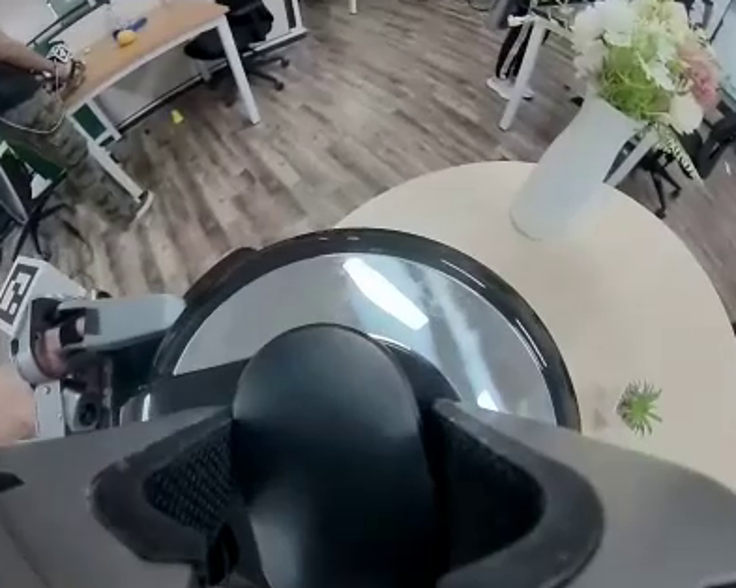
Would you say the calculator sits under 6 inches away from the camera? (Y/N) The camera can't see the calculator from here.
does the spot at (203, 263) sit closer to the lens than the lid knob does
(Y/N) N
